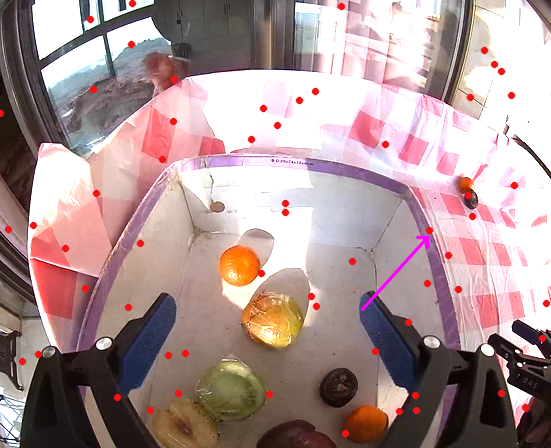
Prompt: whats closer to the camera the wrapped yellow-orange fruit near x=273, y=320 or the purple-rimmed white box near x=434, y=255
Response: the purple-rimmed white box

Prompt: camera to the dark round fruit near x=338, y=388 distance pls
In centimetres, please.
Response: 16.7 centimeters

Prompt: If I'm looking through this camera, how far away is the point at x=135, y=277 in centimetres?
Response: 17.1 centimeters

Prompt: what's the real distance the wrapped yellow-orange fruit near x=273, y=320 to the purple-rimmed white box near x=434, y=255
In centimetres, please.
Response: 15.6 centimeters

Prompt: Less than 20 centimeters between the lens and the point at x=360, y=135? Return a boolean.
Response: false

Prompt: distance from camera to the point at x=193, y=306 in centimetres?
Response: 23.8 centimeters

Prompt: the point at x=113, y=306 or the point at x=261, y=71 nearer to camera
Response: the point at x=113, y=306

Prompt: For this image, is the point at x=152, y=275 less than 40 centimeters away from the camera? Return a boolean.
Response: true

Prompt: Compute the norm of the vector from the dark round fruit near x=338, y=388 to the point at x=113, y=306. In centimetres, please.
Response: 20.8 centimeters

